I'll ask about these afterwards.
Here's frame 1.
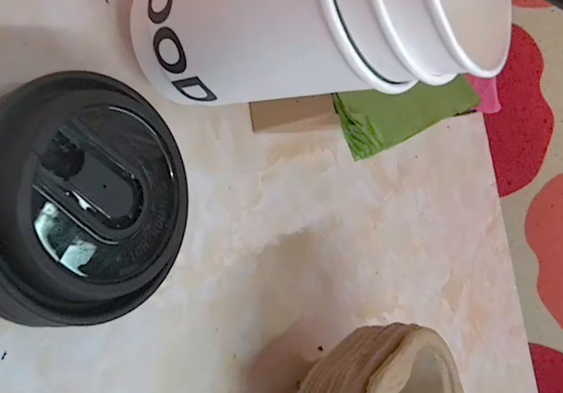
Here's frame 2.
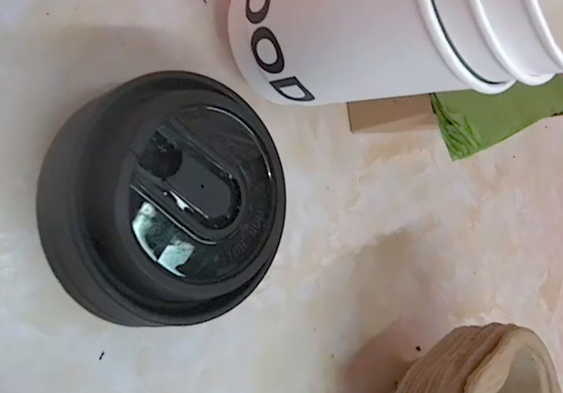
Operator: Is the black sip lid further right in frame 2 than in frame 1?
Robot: yes
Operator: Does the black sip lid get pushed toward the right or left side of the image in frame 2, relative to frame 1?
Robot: right
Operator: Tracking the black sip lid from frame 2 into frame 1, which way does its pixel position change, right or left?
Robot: left
